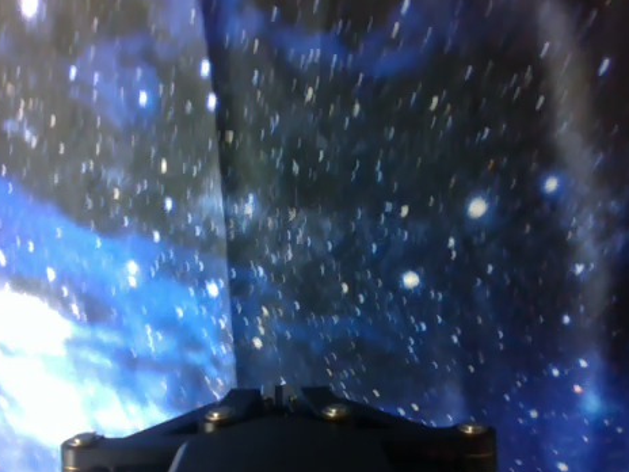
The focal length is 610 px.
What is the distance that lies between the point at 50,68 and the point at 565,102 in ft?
0.898

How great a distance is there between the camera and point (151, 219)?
35.4 cm

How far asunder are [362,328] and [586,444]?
146 mm

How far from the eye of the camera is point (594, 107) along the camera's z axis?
311 mm

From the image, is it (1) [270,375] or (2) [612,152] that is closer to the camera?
(2) [612,152]

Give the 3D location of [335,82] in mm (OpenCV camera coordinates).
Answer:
(11, -81, 321)

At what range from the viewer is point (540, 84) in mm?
311

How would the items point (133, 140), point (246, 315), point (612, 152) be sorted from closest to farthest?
point (612, 152)
point (133, 140)
point (246, 315)

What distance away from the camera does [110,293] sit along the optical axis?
370 millimetres

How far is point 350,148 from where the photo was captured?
1.083 ft

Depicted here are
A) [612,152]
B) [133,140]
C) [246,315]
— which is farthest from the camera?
[246,315]

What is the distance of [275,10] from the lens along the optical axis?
313mm

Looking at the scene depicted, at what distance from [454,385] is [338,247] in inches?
4.23

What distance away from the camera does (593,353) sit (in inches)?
13.72

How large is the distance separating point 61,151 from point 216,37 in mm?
112

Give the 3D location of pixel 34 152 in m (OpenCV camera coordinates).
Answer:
(-0.162, -0.048, 0.349)

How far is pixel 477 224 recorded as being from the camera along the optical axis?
1.099ft

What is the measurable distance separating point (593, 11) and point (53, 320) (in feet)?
1.139

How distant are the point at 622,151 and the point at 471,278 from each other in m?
0.099

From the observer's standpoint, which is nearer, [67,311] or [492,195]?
[492,195]

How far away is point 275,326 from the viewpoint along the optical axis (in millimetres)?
365

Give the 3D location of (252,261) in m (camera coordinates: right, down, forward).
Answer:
(-0.036, 0.015, 0.355)

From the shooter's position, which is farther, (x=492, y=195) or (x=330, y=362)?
(x=330, y=362)
